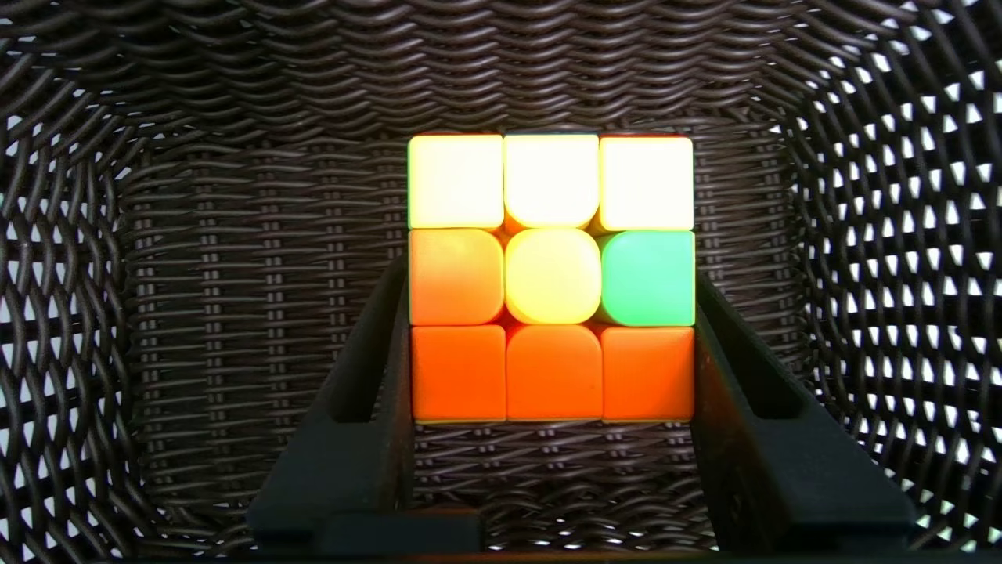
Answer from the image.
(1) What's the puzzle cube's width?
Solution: Looks like 0.020 m.
